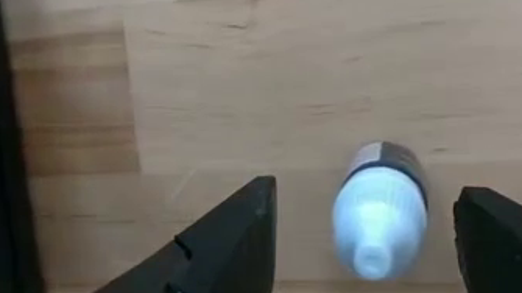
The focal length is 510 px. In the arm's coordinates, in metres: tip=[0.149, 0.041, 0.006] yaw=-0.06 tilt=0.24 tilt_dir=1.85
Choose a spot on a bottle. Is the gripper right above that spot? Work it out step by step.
Bottle: pixel (380, 203)
Spot straight below the gripper: (371, 202)
Error right in the picture ~ 0.002 m
Error up in the picture ~ 0.005 m
Picture right, in the arm's axes = (cos(yaw), sin(yaw)) = (cos(-0.06), sin(-0.06)) = (0.998, -0.060)
Picture up, in the arm's axes = (-sin(yaw), cos(yaw)) = (0.060, 0.998)
Move = error right * picture right + error up * picture up = 0.002 * (0.998, -0.060) + 0.005 * (0.060, 0.998) = (0.002, 0.005) m
Goal = tip + move = (0.149, 0.041) + (0.002, 0.005) = (0.151, 0.046) m
Distance to move = sqrt(0.002**2 + 0.005**2) = 0.005 m
Lined up (within 0.02 m)? 0.005 < 0.02, so yes
